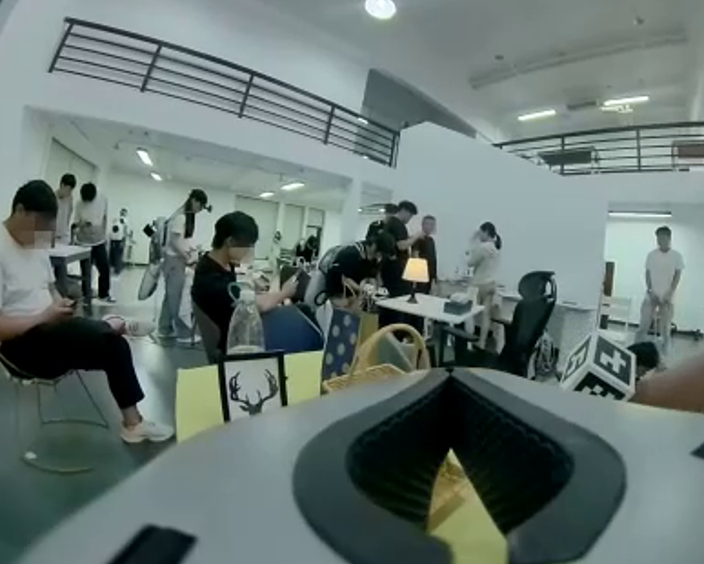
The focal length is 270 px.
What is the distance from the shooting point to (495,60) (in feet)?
13.42

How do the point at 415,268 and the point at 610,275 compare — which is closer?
the point at 415,268

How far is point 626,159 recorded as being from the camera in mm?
2781

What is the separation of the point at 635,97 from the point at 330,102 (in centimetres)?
675.9

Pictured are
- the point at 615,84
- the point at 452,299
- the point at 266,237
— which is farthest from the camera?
the point at 266,237

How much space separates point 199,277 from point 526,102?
25.242 ft

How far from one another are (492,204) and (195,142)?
13.788 feet

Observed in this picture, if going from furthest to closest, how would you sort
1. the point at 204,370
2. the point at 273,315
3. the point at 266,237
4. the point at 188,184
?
the point at 266,237
the point at 188,184
the point at 273,315
the point at 204,370

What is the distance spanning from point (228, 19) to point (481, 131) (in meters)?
6.32

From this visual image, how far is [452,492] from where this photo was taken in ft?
1.44

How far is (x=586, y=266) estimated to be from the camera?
2.31 metres

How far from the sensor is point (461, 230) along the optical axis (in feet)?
11.88

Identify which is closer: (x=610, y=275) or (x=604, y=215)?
(x=604, y=215)

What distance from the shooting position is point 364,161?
4.68 metres

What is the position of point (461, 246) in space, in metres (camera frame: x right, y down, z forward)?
(1.501, -0.482, 3.615)

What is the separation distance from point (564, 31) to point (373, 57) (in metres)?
3.69

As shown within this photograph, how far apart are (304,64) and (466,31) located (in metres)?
3.04

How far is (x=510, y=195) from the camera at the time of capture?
9.903 feet

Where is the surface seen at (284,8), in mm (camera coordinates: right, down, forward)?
(-1512, -4435, 3503)

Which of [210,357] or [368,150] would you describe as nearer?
[210,357]

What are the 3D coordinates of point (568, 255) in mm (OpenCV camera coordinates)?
(2404, -242, 2465)

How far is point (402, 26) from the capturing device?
12.547 feet

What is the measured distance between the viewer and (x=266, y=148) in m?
3.90
